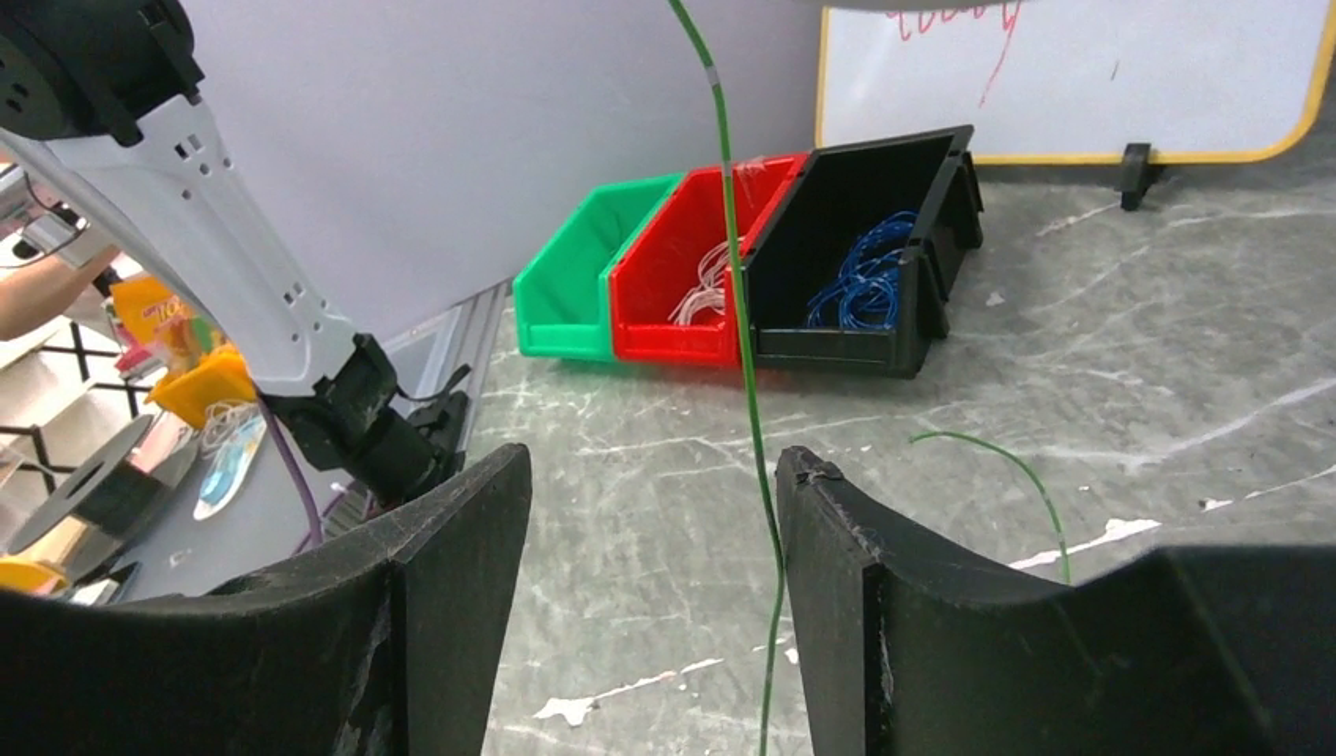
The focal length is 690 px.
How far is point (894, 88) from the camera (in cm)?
55.5
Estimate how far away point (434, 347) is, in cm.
77.8
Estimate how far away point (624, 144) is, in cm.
71.6
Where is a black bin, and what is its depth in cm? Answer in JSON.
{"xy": [870, 180], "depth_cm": 50.8}
